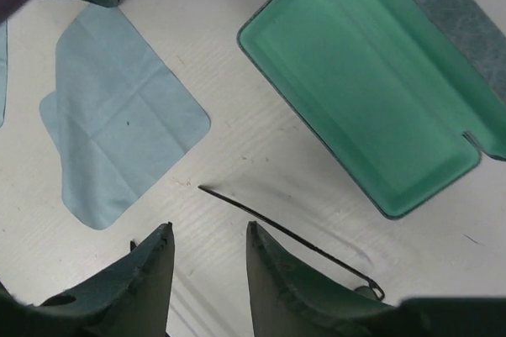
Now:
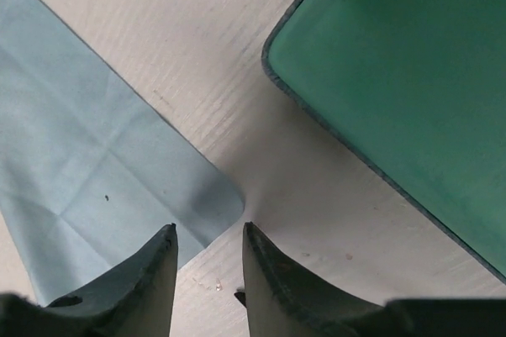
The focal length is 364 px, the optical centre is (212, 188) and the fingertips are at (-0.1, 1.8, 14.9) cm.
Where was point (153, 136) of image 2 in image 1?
[165, 83]
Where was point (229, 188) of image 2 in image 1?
[203, 114]
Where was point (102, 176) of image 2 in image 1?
[128, 109]
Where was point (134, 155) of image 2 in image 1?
[151, 95]
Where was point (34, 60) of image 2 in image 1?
[105, 37]
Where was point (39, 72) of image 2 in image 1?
[105, 44]
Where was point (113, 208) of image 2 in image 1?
[130, 130]
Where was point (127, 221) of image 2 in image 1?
[137, 138]
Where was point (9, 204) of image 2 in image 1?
[65, 123]
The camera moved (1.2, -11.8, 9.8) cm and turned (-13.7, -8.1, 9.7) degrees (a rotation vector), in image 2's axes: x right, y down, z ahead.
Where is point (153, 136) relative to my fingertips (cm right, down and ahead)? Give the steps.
In image 1: (165, 83)
Lens distortion: small
Corrected for the turn = (165, 83) rotated by (13.7, 8.1, -9.7) degrees = (188, -12)
Shift in y = -12 − 136 = -148 px
Pixels from centre = -12 − 188 = -200 px
Depth = (focal length × move down − pixels from centre × move ahead) ÷ shift = (364 × (-11.8) − (-200) × 9.8) ÷ (-148) = (-4295.2 − (-1960)) ÷ (-148) = -2335.2 ÷ (-148) = 15.8 cm
Right of the camera = (x − centre x) × depth ÷ focal length = (153 − 212) × 15.8 ÷ 364 = -2.6 cm
Down from the camera = (y − centre y) × depth ÷ focal length = (136 − 188) × 15.8 ÷ 364 = -2.3 cm
From the fingertips = (right, down, depth) − fingertips = (-2.6, -2.3, 15.8) − (-0.1, 1.8, 14.9) = (-2.5, -4.1, 0.9) cm
Between the fingers? no
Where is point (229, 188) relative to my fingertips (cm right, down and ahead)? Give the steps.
In image 1: (203, 114)
Lens distortion: small
Corrected for the turn = (203, 114) rotated by (13.7, 8.1, -9.7) degrees = (235, 15)
Shift in y = 15 − 188 = -173 px
Pixels from centre = 15 − 188 = -173 px
Depth = (focal length × move down − pixels from centre × move ahead) ÷ shift = (364 × (-11.8) − (-173) × 9.8) ÷ (-173) = (-4295.2 − (-1695.4)) ÷ (-173) = -2599.8 ÷ (-173) = 15.0 cm
Right of the camera = (x − centre x) × depth ÷ focal length = (229 − 212) × 15.0 ÷ 364 = 0.7 cm
Down from the camera = (y − centre y) × depth ÷ focal length = (188 − 188) × 15.0 ÷ 364 = 0.0 cm
From the fingertips = (right, down, depth) − fingertips = (0.7, 0.0, 15.0) − (-0.1, 1.8, 14.9) = (0.8, -1.8, 0.1) cm
Between the fingers? maybe
